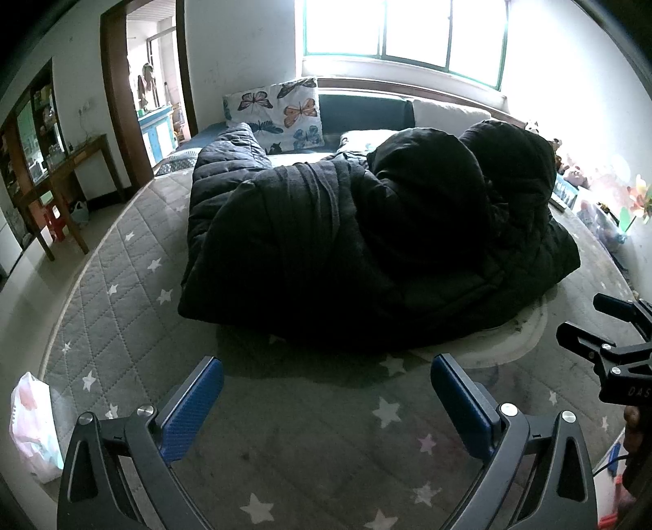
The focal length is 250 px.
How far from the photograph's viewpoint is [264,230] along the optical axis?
0.498 ft

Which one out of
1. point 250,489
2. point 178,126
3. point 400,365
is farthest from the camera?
point 178,126

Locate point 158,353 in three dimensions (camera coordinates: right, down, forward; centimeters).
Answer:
(-17.0, 7.3, 20.3)

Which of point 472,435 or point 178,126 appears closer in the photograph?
point 472,435

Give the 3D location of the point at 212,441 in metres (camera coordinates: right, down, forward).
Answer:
(-0.090, 0.126, 0.152)

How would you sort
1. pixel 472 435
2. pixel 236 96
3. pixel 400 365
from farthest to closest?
1. pixel 236 96
2. pixel 400 365
3. pixel 472 435

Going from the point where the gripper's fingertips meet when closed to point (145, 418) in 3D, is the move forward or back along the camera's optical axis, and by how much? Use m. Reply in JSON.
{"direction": "back", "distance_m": 0.074}

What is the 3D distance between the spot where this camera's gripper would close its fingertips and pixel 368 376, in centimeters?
8.3

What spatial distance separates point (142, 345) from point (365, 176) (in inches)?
10.68

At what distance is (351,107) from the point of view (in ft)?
4.826

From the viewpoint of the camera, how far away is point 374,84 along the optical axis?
5.038ft

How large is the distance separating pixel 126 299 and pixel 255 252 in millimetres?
235

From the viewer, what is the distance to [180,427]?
0.213 ft

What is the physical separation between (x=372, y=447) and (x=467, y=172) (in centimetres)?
20.9

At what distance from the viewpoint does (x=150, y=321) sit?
22.8 centimetres

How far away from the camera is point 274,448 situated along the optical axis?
153mm

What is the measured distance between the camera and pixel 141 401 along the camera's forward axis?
0.551 feet

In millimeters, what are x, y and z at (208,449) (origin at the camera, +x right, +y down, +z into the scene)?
(-92, 131, 147)

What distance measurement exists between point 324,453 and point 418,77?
106.91 inches

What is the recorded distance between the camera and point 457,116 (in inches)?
53.13

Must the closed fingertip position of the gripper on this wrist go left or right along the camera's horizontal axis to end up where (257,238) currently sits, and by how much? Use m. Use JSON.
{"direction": "left", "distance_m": 0.044}

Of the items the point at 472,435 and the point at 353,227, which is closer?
the point at 472,435

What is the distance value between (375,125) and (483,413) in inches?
75.22

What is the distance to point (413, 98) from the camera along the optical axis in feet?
4.666

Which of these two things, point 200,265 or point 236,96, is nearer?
point 200,265

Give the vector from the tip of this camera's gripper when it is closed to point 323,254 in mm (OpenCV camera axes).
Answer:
(-2, -52, 25)

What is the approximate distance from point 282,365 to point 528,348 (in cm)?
25.7
